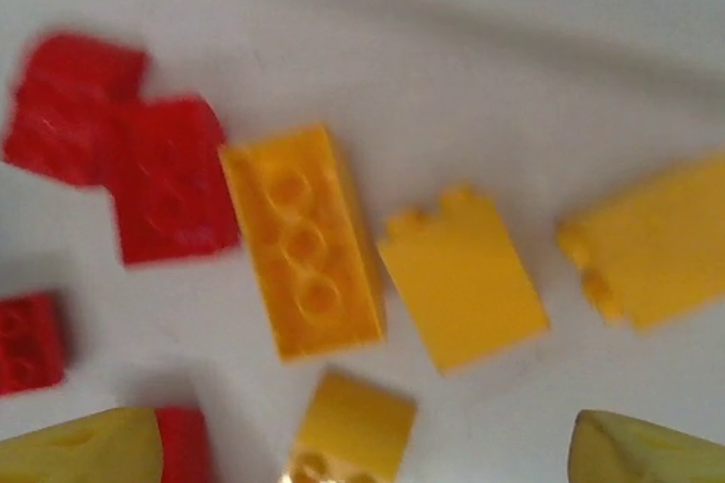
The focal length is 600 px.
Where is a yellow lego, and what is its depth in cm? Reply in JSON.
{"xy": [341, 469], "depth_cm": 17.5}
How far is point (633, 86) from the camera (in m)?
0.171
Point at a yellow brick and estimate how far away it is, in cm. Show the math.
Location: (463, 284)
Endpoints: (431, 218), (496, 350)
Size in the image = sqrt((496 - 431)^2 + (350 - 218)^2) = 147 px
Physical size: about 3.7 cm
Distance from the camera = focal length * physical size / size in the image = 600 * 3.7 / 147 = 15.1 cm
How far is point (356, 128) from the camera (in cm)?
18.7
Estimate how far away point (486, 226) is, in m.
0.151
